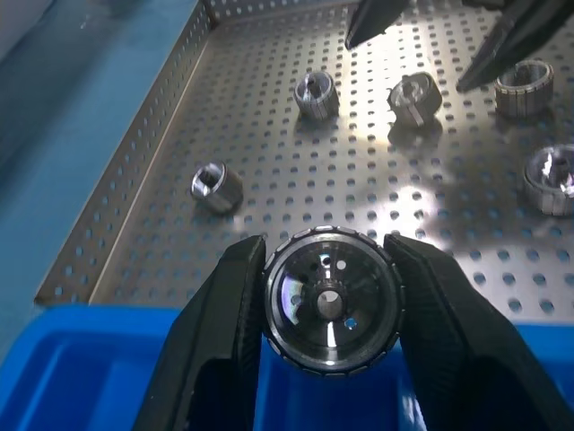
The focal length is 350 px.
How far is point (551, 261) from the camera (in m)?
0.191
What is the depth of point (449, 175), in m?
0.238
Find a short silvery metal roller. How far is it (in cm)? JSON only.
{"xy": [316, 93], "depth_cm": 29.0}
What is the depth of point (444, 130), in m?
0.260
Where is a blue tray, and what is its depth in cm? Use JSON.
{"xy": [76, 372], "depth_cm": 18.3}
